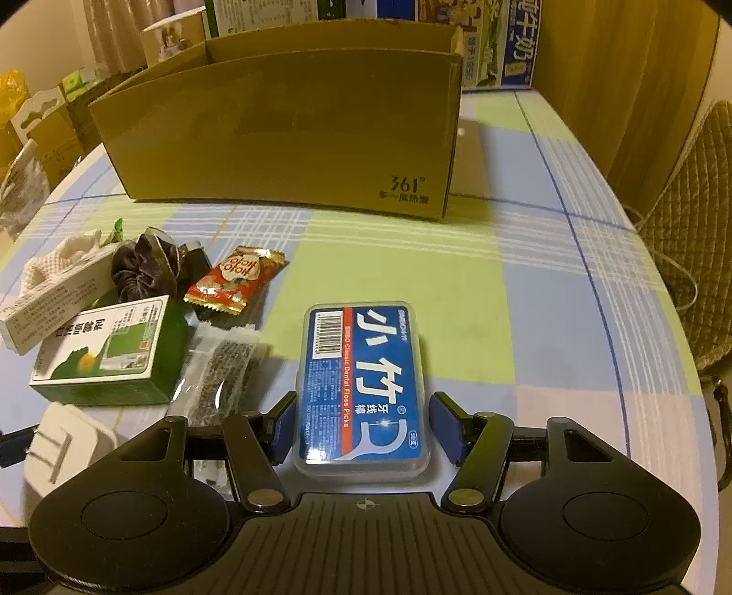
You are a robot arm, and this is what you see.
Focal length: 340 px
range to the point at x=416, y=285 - 219 mm
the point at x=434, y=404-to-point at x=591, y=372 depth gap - 50 mm
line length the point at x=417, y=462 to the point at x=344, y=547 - 71 mm
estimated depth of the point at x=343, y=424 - 119 mm
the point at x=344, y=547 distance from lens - 45 mm
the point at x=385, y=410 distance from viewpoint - 121 mm
